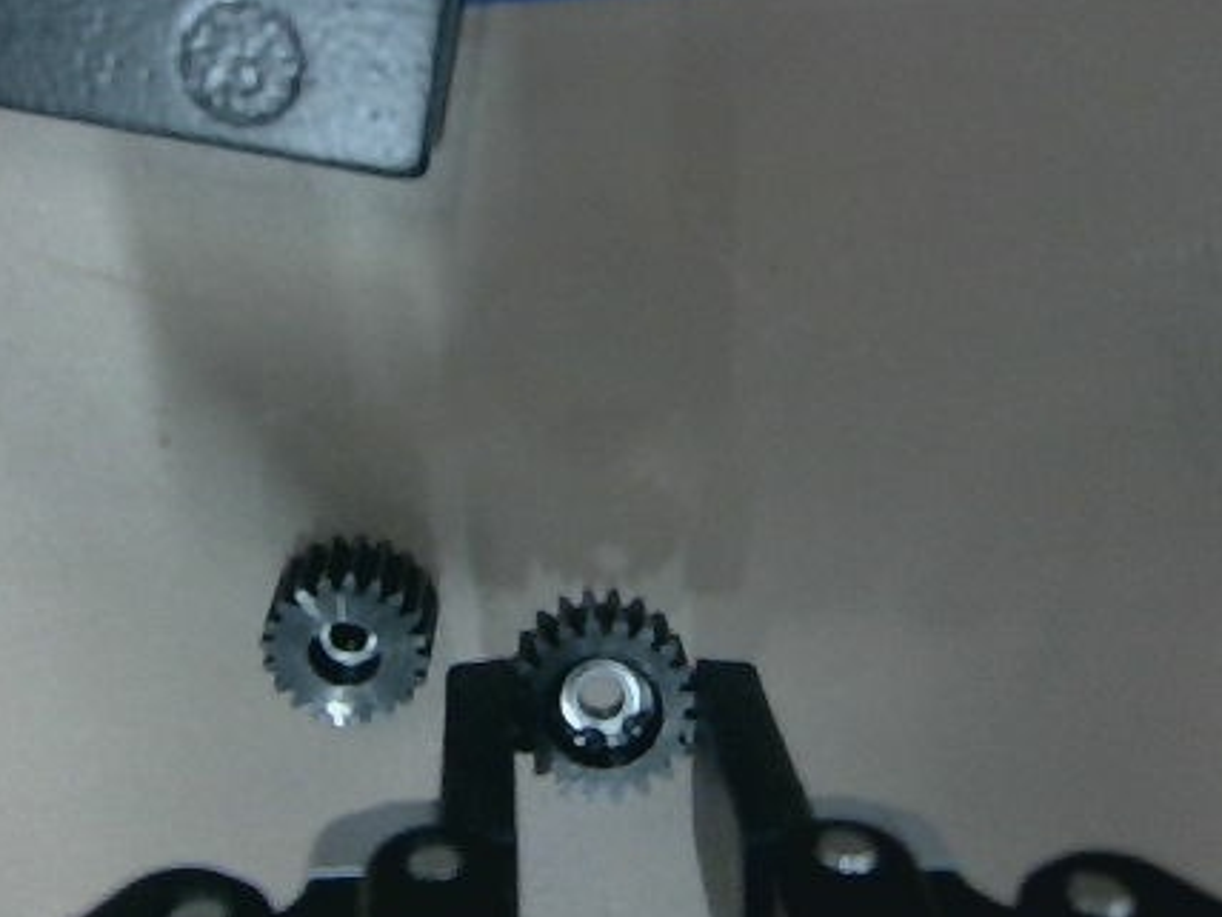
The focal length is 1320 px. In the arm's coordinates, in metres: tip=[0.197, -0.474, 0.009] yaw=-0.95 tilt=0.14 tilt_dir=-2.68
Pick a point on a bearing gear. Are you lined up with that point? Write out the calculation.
Bearing gear: at (349, 635)
Spot straight below the gripper: (601, 746)
Gap right in the image ≈ -0.032 m
Gap up in the image ≈ 0.009 m
Image right, in the arm's axes = (cos(yaw), sin(yaw)) = (cos(-0.95), sin(-0.95)) = (0.582, -0.813)
Image up, in the arm's axes = (-sin(yaw), cos(yaw)) = (0.813, 0.582)
Move = gap right * image right + gap up * image up = -0.032 * (0.582, -0.813) + 0.009 * (0.813, 0.582) = (-0.011, 0.031) m
New position = tip + move = (0.197, -0.474) + (-0.011, 0.031) = (0.186, -0.443) m
Distance to move = sqrt((-0.011)^2 + 0.031^2) = 0.033 m
Lined up (within 0.02 m)? 0.033 >= 0.02, so no
